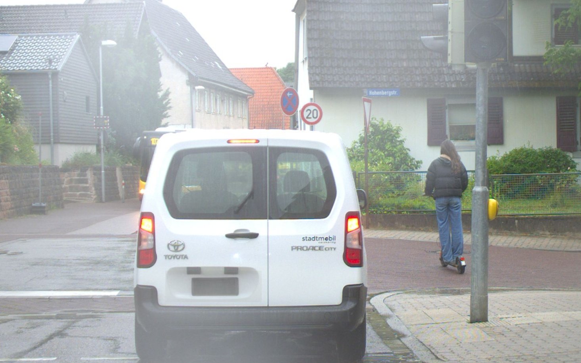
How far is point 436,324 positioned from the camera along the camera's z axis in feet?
42.3

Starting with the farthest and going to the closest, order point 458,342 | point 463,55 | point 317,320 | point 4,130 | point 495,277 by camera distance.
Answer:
point 4,130, point 495,277, point 463,55, point 458,342, point 317,320

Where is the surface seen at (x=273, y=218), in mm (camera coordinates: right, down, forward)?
(-125, 270, 9985)

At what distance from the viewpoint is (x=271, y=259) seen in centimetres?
996

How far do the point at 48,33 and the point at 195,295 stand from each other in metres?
59.2

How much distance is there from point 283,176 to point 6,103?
31584mm

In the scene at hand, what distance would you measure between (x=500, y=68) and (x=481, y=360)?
88.7ft

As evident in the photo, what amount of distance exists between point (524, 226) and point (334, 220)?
16857mm

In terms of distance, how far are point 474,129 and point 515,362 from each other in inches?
1070

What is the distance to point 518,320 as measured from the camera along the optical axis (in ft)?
42.1

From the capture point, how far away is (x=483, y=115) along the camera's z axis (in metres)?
36.8

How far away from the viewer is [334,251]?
1001cm

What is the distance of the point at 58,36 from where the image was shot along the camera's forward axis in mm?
56848

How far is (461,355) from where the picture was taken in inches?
422

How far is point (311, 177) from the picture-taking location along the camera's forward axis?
10051mm

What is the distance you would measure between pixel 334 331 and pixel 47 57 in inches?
1809

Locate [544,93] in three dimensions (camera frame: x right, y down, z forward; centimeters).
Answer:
(684, -234, 3653)

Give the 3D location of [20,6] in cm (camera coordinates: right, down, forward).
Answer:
(-1374, -886, 6954)

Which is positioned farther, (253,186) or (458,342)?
(458,342)

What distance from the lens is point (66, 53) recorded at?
54.8m

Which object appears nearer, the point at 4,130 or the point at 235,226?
the point at 235,226

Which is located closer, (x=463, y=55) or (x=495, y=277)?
(x=463, y=55)

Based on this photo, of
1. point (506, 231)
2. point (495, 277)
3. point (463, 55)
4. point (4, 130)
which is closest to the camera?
point (463, 55)
